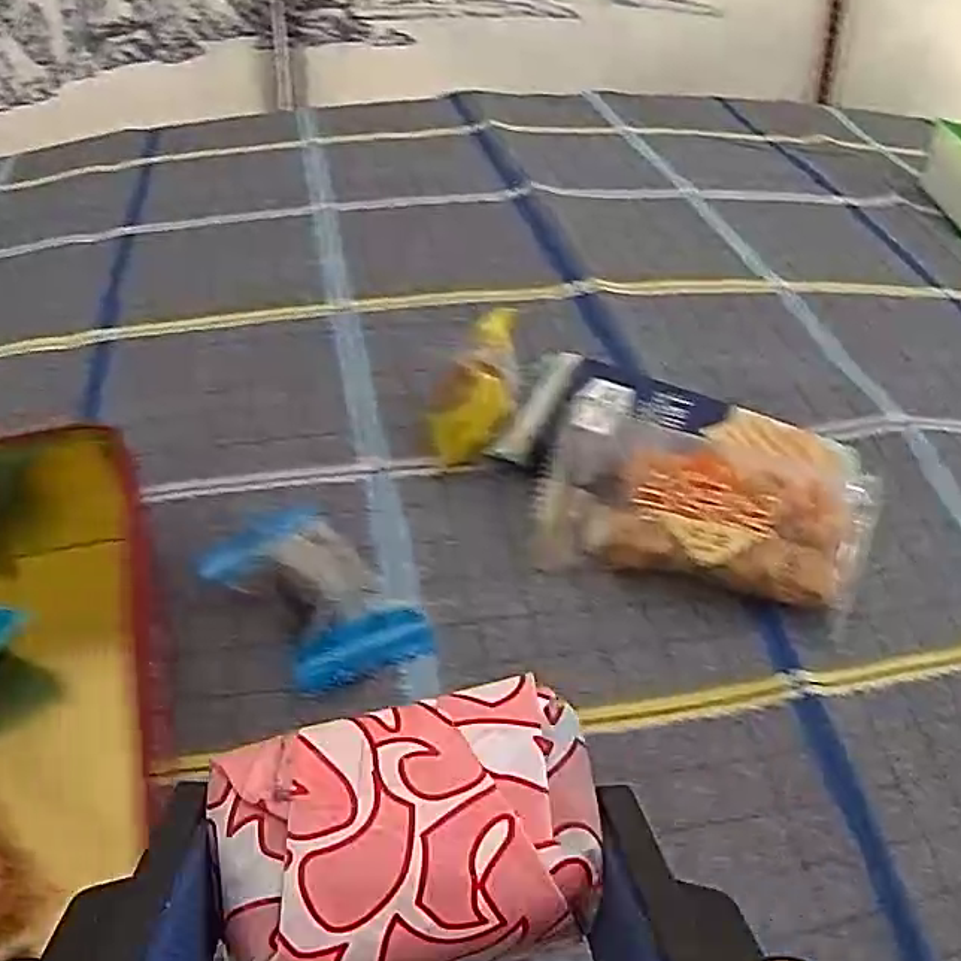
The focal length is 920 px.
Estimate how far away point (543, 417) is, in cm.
30.3
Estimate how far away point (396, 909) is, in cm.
9.7
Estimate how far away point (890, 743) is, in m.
0.229
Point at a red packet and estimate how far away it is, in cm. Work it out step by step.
Pixel: (432, 836)
Opposite edges: (221, 887), (595, 799)
Span in the image = √((595 − 221)² + (887 − 799)²) = 384 px
True span ≈ 4.5 cm
Distance from the camera = focal length × true span ÷ span in the image = 920 × 4.5 ÷ 384 = 10.8 cm
